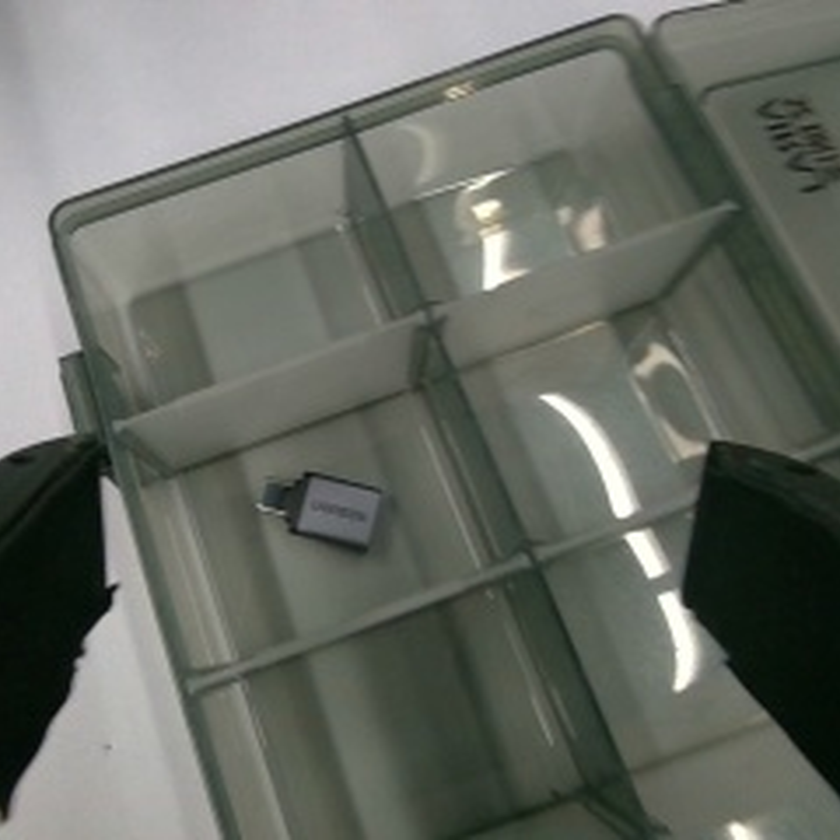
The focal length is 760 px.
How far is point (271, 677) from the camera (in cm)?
16.8
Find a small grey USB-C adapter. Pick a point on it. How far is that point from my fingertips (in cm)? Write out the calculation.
Where the fingertips would meet: pixel (381, 464), depth ≈ 11.2 cm
Small grey USB-C adapter: pixel (323, 505), depth ≈ 17.1 cm
Ahead = object depth − fingertip depth = 17.1 − 11.2 = 5.9 cm
Right of the fingertips ≈ -0.8 cm
Down from the fingertips ≈ 1.3 cm
Straight-line distance = √(ahead² + right² + down²) = √(5.9² + (-0.8)² + 1.3²) = 6.1 cm
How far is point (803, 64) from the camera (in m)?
0.18
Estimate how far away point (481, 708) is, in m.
0.16
